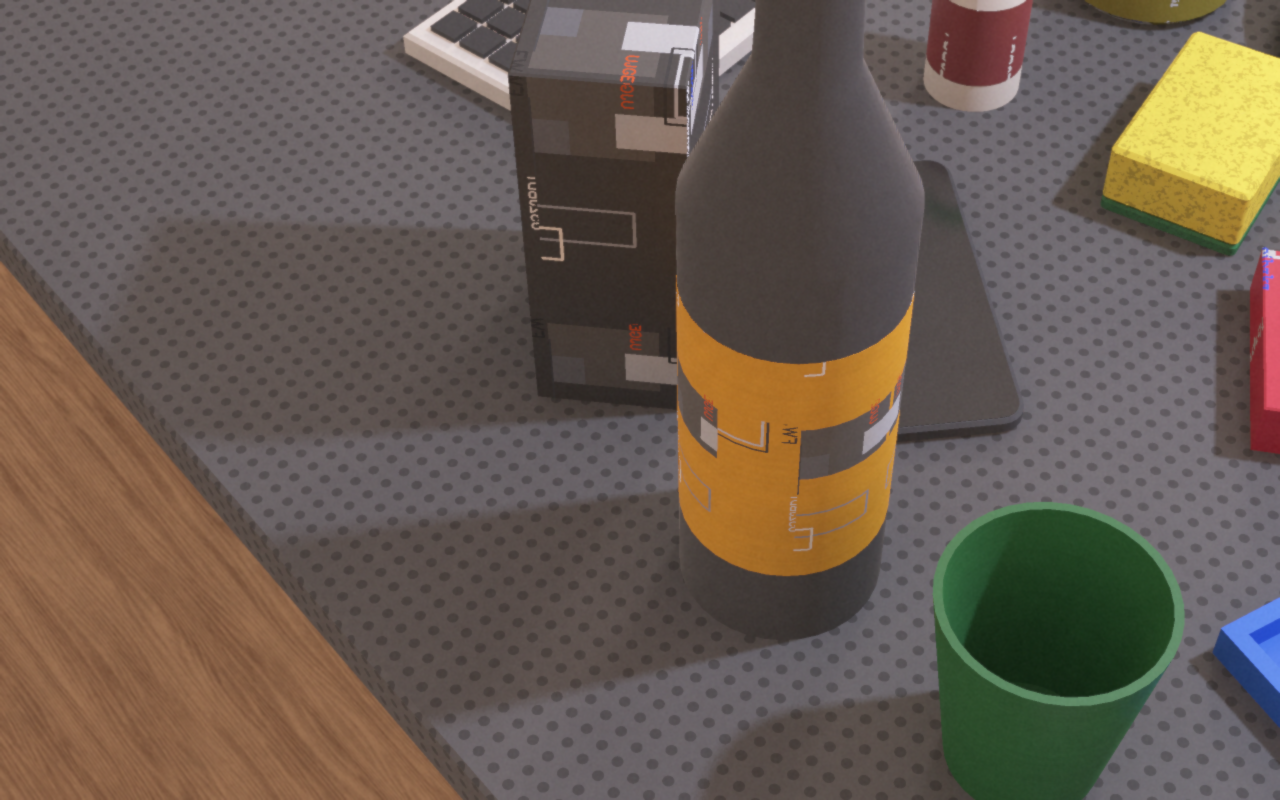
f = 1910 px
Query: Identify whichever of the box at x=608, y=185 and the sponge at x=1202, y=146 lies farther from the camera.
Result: The sponge is farther.
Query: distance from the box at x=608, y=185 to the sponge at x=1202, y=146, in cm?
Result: About 28.7cm, straight-line.
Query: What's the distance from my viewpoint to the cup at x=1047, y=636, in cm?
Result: About 66.0cm.
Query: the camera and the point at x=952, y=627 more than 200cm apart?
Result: no
